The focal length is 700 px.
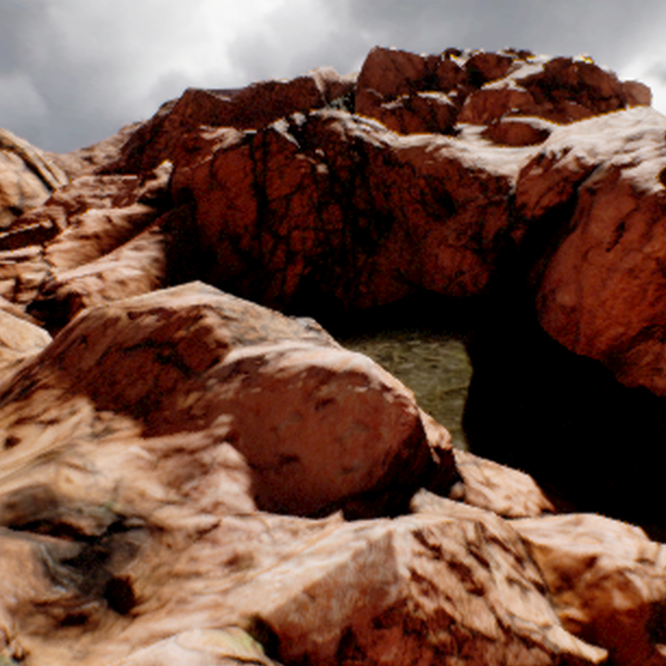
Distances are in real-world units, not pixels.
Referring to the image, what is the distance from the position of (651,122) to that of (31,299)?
30.0 m

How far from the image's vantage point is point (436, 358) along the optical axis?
28028mm

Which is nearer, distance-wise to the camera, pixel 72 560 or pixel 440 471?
pixel 72 560

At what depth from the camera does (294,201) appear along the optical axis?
3614 cm

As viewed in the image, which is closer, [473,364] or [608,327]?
[608,327]

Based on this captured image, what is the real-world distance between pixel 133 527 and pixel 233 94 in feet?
222

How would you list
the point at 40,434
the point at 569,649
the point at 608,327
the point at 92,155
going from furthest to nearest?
the point at 92,155, the point at 608,327, the point at 40,434, the point at 569,649

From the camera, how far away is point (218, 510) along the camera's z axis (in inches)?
513

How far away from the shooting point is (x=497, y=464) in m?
20.1

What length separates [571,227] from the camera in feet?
94.4

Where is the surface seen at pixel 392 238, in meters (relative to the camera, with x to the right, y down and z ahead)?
(3.22, -5.13, 36.59)

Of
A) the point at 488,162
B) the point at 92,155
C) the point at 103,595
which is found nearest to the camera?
the point at 103,595

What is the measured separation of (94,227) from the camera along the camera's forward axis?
1493 inches

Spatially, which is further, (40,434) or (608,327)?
(608,327)

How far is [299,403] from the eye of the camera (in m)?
14.7

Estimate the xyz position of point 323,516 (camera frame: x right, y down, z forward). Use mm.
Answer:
(-156, 3284, 12827)

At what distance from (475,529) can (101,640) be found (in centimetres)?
650

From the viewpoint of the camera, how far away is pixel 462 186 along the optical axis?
1410 inches

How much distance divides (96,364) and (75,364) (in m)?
0.89

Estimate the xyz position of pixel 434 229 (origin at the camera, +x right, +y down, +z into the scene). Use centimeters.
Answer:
(529, -546, 3573)

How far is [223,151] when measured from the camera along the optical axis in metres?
39.2

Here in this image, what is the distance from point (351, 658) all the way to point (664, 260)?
18349 mm

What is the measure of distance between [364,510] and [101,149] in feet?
226
